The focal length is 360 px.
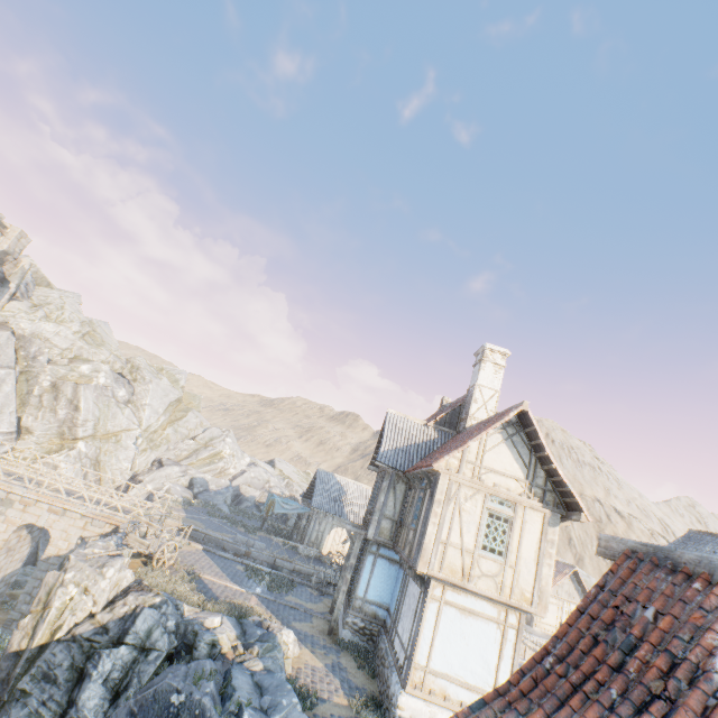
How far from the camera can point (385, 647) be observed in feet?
41.9

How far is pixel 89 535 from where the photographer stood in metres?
19.2

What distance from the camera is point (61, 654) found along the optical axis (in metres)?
10.2

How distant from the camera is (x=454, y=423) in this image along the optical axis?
19.3 m

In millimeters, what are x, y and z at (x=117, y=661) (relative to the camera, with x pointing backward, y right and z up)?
(-10039, -6761, -8455)

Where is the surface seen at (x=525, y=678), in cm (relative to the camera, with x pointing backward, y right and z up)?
(-417, 193, -371)

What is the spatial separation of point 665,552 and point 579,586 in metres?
38.6

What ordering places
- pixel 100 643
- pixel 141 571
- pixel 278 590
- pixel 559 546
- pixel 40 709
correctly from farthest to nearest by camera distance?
pixel 559 546 → pixel 278 590 → pixel 141 571 → pixel 100 643 → pixel 40 709

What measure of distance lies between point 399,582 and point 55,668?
11.0 m

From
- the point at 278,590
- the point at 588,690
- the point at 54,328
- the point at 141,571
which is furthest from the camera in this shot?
the point at 54,328

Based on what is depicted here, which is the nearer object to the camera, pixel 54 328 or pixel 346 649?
pixel 346 649

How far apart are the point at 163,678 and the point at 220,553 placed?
11553mm

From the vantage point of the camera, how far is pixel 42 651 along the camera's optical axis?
10.6m

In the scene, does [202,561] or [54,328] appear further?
[54,328]

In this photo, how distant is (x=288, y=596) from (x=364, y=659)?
536 cm

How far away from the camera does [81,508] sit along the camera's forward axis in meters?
19.2

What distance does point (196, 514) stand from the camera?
93.4 ft

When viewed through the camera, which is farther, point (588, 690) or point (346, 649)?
point (346, 649)

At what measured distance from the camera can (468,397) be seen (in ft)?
62.5

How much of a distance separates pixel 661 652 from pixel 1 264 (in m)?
38.5

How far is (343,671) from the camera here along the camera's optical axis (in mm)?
12180

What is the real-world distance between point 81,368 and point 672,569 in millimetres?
45103

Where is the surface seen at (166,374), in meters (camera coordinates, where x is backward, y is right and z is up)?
(-45.47, -24.37, -1.92)
